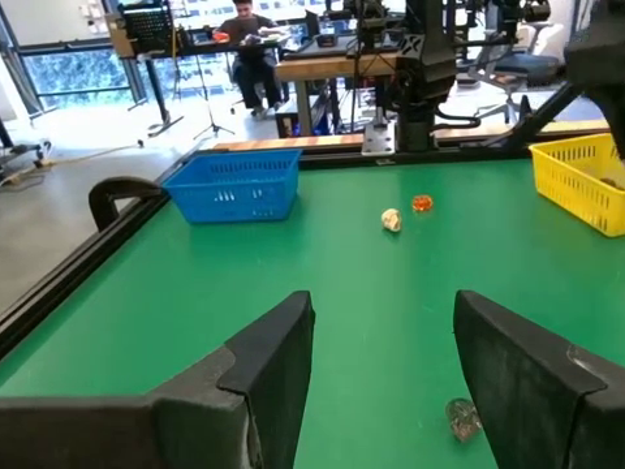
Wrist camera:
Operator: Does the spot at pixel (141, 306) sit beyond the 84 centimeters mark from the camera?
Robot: No
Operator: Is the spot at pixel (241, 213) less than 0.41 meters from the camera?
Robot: No
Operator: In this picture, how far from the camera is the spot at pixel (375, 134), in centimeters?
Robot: Somewhere near 71 centimeters.
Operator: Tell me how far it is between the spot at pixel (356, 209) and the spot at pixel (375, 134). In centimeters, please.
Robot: roughly 24 centimeters
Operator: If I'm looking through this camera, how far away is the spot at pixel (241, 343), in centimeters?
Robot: Somewhere near 8 centimeters.
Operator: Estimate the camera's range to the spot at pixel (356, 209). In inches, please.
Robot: 21 inches, roughly.
